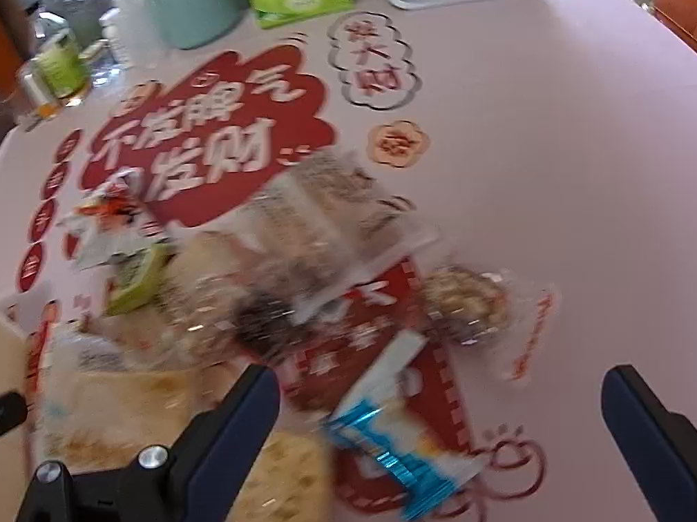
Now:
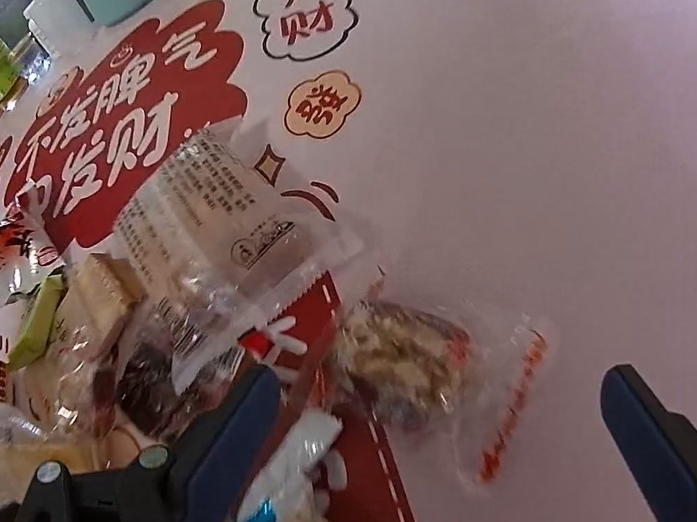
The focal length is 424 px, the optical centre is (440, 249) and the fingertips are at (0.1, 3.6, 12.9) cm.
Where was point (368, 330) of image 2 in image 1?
[449, 278]
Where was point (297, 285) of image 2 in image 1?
[389, 259]
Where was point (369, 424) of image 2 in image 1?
[435, 350]
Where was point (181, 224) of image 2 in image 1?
[316, 207]
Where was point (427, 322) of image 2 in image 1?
[483, 278]
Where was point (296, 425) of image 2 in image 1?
[392, 343]
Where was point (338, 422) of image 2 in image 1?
[423, 339]
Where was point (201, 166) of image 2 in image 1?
[331, 171]
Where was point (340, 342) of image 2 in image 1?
[429, 287]
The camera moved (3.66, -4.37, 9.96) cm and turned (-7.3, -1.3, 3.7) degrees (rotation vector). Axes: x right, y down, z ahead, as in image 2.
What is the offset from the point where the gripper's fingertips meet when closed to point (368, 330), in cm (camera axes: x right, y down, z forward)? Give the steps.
In image 1: (449, 278)
Lens distortion: small
With the camera's turn undone = (449, 278) rotated by (7.3, 1.3, -3.7) degrees = (459, 223)
Shift in y = 223 - 330 = -107 px
Pixels from centre = 223 - 249 = -26 px
Depth = (focal length * move down - pixels from centre * move ahead) / shift = (424 * (-4.37) - (-26) * 9.96) / (-107) = (-1852.88 - (-258.96)) / (-107) = -1593.92 / (-107) = 14.9 cm
Right of the camera = (x - centre x) * depth / focal length = (368 - 440) * 14.9 / 424 = -2.5 cm
Down from the camera = (y - centre y) * depth / focal length = (330 - 249) * 14.9 / 424 = 2.8 cm
From the fingertips = (right, down, depth) - fingertips = (-2.5, 2.8, 14.9) - (0.1, 3.6, 12.9) = (-2.6, -0.8, 2.0) cm
Between the fingers? no
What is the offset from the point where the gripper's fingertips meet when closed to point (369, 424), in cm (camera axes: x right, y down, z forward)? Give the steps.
In image 1: (435, 350)
Lens distortion: too large to triangulate
Depth ≈ 16.4 cm
Right of the camera ≈ -2.9 cm
Down from the camera ≈ 7.3 cm
From the fingertips = (right, down, depth) - fingertips = (-2.9, 7.3, 16.4) - (0.1, 3.6, 12.9) = (-3.0, 3.7, 3.5) cm
Between the fingers? no
